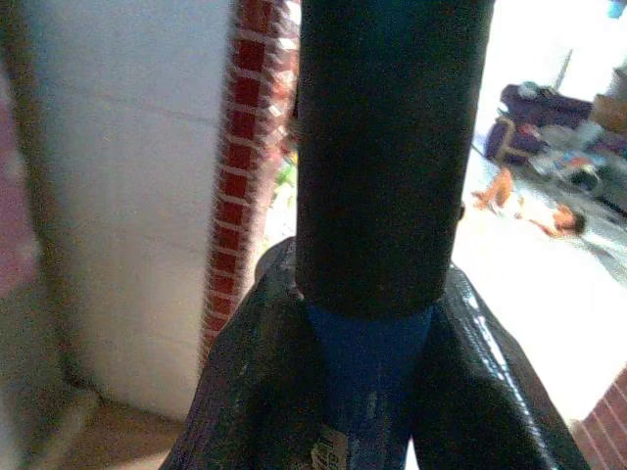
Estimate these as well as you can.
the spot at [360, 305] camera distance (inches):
2.3
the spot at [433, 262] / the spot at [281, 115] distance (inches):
26.1
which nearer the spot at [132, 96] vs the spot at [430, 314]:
spot at [430, 314]
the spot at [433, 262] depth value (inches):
2.3
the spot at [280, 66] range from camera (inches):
22.7
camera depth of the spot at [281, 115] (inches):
27.0
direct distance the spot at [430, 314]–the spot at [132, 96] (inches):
25.8
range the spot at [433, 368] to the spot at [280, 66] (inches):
22.8
